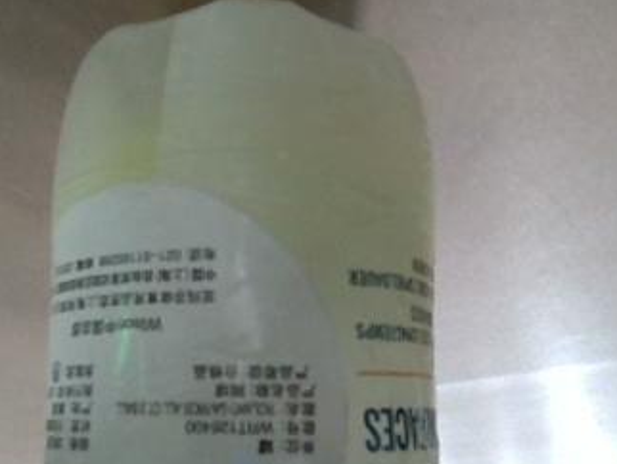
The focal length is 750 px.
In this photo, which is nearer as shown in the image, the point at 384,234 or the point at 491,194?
the point at 384,234

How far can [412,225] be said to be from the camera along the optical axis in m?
0.120

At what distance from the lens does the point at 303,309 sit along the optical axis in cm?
10.5

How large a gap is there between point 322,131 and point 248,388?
1.55 inches

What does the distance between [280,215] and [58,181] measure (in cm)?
4.2

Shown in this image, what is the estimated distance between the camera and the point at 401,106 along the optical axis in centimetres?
12.4

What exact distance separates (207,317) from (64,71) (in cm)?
9.5

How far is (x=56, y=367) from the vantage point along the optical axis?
0.375ft

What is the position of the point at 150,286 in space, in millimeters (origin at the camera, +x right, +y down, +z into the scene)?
(-22, 8, 105)

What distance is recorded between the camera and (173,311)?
4.07 inches

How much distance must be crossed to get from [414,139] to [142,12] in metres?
0.069

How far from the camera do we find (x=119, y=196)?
0.111 metres

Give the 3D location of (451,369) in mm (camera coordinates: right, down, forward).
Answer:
(80, 77, 414)

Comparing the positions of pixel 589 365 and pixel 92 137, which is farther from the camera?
pixel 589 365

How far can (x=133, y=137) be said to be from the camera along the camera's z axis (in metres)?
0.112

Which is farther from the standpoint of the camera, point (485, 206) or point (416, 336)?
point (485, 206)

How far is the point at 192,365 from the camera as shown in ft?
0.333
